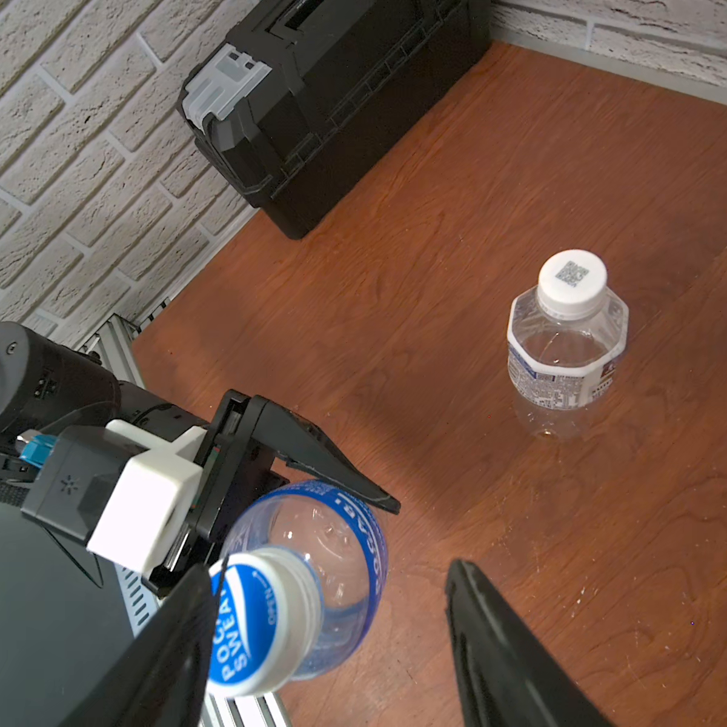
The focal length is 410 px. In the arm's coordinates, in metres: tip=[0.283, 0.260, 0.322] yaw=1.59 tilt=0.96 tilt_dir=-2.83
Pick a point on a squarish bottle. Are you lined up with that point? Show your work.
Squarish bottle: at (567, 319)
Going straight down, the gripper lands at: (471, 572)
Error right in the picture ~ 0.082 m
Error up in the picture ~ 0.113 m
Picture right, in the arm's axes = (cos(yaw), sin(yaw)) = (cos(1.59), sin(1.59)) = (-0.019, 1.000)
Picture up, in the arm's axes = (-sin(yaw), cos(yaw)) = (-1.000, -0.019)
Move = error right * picture right + error up * picture up = 0.082 * (-0.019, 1.000) + 0.113 * (-1.000, -0.019) = (-0.115, 0.080) m
New position = tip + move = (0.283, 0.260) + (-0.115, 0.080) = (0.168, 0.340) m
Length of the move = sqrt((-0.115)**2 + 0.080**2) = 0.140 m
Lined up (within 0.02 m)? 0.140 >= 0.02, so no
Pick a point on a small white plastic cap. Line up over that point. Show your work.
Small white plastic cap: at (570, 283)
Going straight down, the gripper lands at: (471, 572)
Error right in the picture ~ 0.084 m
Error up in the picture ~ 0.124 m
Picture right, in the arm's axes = (cos(yaw), sin(yaw)) = (cos(1.59), sin(1.59)) = (-0.019, 1.000)
Picture up, in the arm's axes = (-sin(yaw), cos(yaw)) = (-1.000, -0.019)
Move = error right * picture right + error up * picture up = 0.084 * (-0.019, 1.000) + 0.124 * (-1.000, -0.019) = (-0.126, 0.082) m
New position = tip + move = (0.283, 0.260) + (-0.126, 0.082) = (0.157, 0.342) m
Length of the move = sqrt((-0.126)**2 + 0.082**2) = 0.150 m
Lined up before moving (within 0.02 m)? 0.150 >= 0.02, so no
